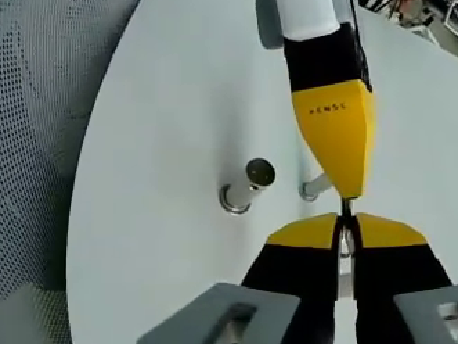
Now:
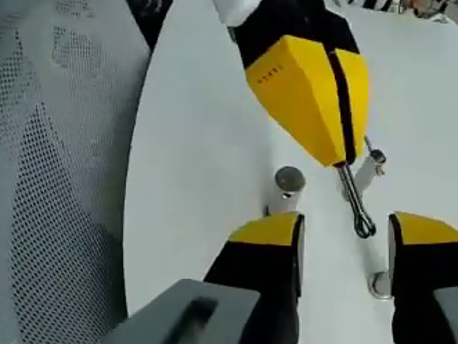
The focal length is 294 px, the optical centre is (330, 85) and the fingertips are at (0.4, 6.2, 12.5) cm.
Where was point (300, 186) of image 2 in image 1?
[270, 181]
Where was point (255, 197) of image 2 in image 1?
[213, 178]
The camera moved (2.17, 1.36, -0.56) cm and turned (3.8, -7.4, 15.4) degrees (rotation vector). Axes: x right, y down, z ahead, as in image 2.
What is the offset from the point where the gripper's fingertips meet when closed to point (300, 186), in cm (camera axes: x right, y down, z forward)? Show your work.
Same point in image 1: (270, 181)
Lens distortion: small
Without the rotation = (270, 181) rotated by (-3.8, 7.4, -15.4) degrees = (338, 209)
Shift in x = 338 - 300 = 38 px
Pixels from centre = 338 - 330 = 8 px
Depth = (focal length * move right - pixels from centre * move ahead) / shift = (294 * 2.17 - 8 * (-0.56)) / 38 = (637.98 - (-4.48)) / 38 = 642.46 / 38 = 16.9 cm
Right of the camera ≈ -1.8 cm
Down from the camera ≈ 6.0 cm
Offset = (right, down, depth) - fingertips = (-1.8, 6.0, 16.9) - (0.4, 6.2, 12.5) = (-2.2, -0.2, 4.4) cm
Between the fingers? no
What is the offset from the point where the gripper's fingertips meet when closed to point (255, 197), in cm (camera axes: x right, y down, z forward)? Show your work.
Same point in image 1: (213, 178)
Lens distortion: large, but it mostly cancels out here
Without the rotation = (213, 178) rotated by (-3.8, 7.4, -15.4) degrees = (283, 219)
Shift in x = 283 - 255 = 28 px
Pixels from centre = 283 - 330 = -47 px
Depth = (focal length * move right - pixels from centre * move ahead) / shift = (294 * 2.17 - (-47) * (-0.56)) / 28 = (637.98 - 26.32) / 28 = 611.66 / 28 = 21.8 cm
Right of the camera ≈ -6.1 cm
Down from the camera ≈ 9.0 cm
Offset = (right, down, depth) - fingertips = (-6.1, 9.0, 21.8) - (0.4, 6.2, 12.5) = (-6.5, 2.8, 9.3) cm
Between the fingers? no
